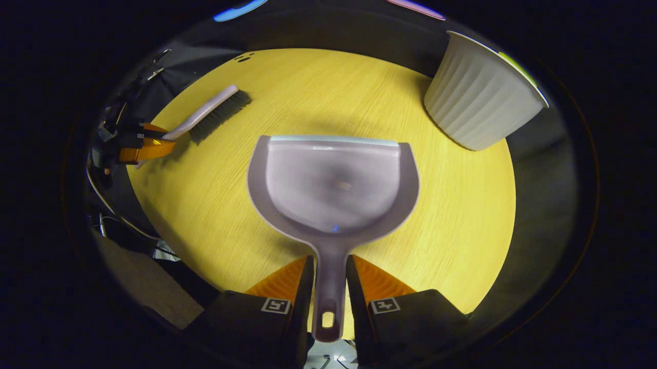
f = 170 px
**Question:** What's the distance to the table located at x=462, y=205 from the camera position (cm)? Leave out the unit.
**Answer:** 17.5

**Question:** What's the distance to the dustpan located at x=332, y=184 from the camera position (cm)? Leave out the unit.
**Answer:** 17.6

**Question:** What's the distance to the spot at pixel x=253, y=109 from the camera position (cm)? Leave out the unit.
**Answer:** 20.6

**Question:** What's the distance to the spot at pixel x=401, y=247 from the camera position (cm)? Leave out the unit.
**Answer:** 16.3

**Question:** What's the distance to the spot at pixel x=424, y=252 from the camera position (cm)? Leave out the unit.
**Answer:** 16.0

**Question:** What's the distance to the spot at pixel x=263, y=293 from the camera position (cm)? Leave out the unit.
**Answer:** 7.7

